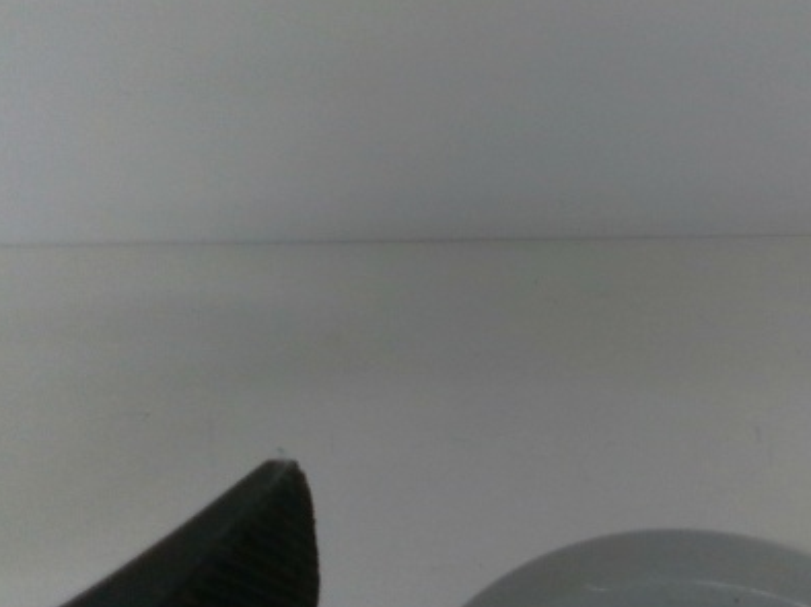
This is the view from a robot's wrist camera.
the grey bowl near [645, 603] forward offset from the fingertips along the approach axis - 18.1 cm
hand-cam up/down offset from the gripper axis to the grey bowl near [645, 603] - 15.5 cm down
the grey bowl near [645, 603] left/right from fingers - 3.0 cm right
